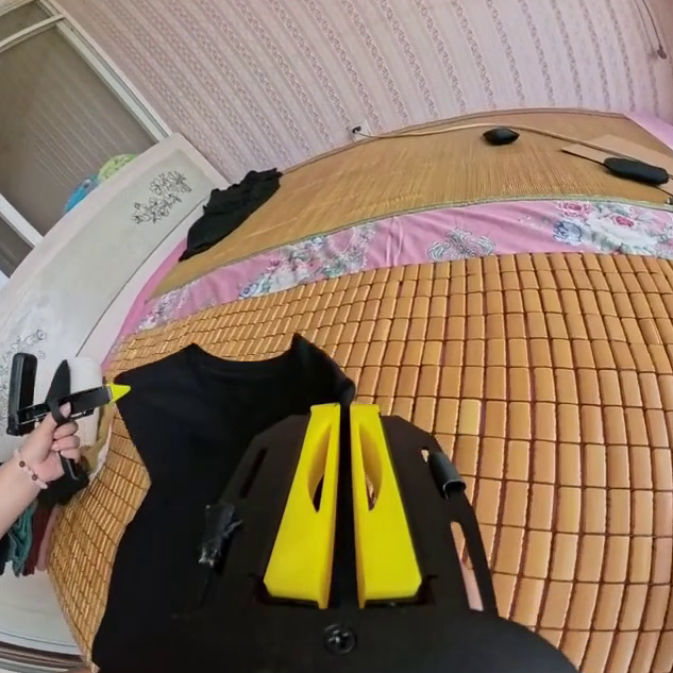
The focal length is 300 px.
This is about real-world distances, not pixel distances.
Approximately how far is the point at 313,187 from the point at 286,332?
0.965 meters

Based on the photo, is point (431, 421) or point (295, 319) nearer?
point (431, 421)

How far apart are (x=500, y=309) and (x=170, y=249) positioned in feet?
6.350

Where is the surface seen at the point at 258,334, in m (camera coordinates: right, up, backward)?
(-0.187, 0.009, -0.713)

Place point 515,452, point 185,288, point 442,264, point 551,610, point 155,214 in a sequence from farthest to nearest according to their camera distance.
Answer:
point 155,214 > point 185,288 > point 442,264 > point 515,452 > point 551,610

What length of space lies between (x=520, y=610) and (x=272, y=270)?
0.967 metres

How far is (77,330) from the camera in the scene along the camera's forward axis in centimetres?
128.2

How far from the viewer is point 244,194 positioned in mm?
1671

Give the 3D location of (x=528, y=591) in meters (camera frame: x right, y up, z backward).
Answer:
(0.205, -0.249, -0.189)

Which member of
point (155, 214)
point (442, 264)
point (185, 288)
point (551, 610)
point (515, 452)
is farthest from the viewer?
point (155, 214)

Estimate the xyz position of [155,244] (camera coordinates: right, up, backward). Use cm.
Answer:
(-112.9, 63.6, -168.8)

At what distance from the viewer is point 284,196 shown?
1466 mm

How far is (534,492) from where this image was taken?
0.258 meters

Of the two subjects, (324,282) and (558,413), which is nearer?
(558,413)

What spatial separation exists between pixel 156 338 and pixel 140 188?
4.178ft

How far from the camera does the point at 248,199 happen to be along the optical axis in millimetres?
1618

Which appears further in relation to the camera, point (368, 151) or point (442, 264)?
point (368, 151)

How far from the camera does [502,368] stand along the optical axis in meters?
0.379

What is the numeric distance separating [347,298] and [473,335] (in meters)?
0.286

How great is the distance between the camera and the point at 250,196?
5.342ft

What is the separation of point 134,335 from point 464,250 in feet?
4.620

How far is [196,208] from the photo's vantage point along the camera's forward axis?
1.924m

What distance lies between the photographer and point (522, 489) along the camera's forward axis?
0.875 ft
